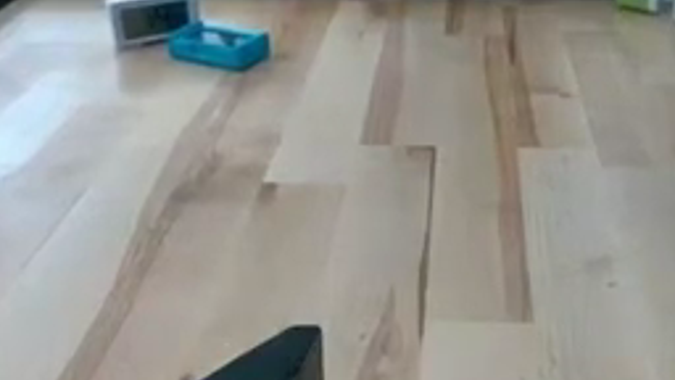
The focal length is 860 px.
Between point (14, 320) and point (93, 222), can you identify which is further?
point (93, 222)

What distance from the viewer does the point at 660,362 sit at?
29.4 centimetres

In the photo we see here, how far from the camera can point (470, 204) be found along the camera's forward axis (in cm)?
39.9

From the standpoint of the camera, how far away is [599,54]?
563 millimetres

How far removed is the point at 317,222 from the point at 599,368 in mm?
148

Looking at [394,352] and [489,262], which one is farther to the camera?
[489,262]

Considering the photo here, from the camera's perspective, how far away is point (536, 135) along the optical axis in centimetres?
45.9

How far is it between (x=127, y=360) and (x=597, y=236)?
0.665 feet

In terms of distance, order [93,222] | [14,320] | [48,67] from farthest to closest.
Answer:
1. [48,67]
2. [93,222]
3. [14,320]

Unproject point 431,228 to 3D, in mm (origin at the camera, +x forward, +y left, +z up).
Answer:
(382, -43, -17)

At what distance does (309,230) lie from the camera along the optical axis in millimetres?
386

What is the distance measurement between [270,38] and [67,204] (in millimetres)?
239

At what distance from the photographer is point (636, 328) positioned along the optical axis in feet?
1.02

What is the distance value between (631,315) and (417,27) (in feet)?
1.15

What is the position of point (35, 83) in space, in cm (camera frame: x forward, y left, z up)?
(55.6, 18.5, 6.6)

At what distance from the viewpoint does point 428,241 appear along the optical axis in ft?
1.22

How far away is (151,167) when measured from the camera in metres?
0.45

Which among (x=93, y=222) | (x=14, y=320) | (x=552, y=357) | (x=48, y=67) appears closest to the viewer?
(x=552, y=357)

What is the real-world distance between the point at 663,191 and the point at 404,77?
0.19 m

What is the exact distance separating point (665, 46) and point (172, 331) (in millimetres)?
410

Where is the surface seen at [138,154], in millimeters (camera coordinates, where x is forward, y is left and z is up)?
(461, 102, 18)

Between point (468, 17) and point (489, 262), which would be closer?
point (489, 262)

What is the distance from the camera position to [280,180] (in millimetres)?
427
